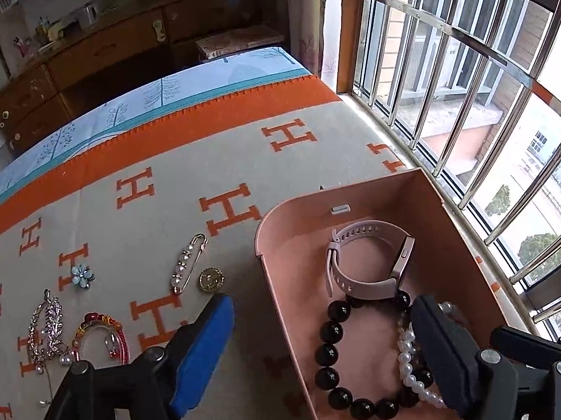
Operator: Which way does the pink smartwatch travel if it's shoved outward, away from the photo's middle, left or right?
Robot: right
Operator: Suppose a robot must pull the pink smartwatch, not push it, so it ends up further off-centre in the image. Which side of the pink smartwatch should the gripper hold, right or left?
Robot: right
